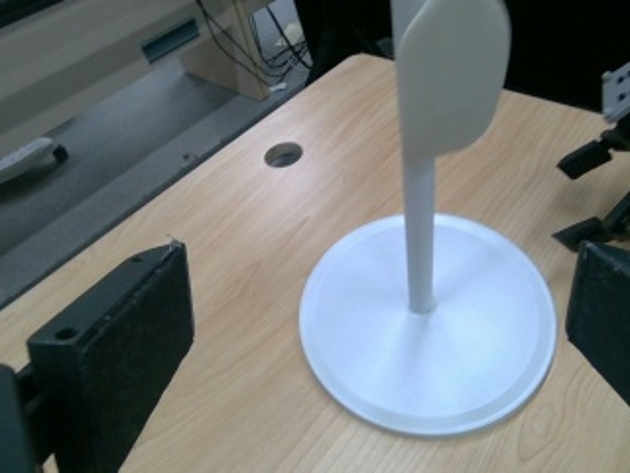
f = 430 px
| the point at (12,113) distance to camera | 1.23 metres |
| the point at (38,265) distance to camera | 1.41 metres |
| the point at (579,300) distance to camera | 0.09 metres |
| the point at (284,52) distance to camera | 1.98 metres |
